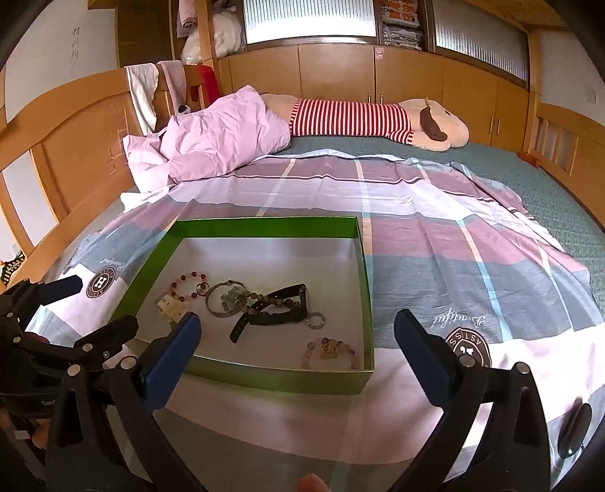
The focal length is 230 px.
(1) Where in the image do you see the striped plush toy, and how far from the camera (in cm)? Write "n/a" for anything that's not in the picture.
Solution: (x=378, y=121), 82.7 centimeters
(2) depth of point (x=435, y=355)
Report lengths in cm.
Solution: 6.7 centimeters.
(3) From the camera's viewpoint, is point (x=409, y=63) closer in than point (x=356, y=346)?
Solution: nope
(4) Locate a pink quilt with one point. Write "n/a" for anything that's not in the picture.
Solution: (x=223, y=140)
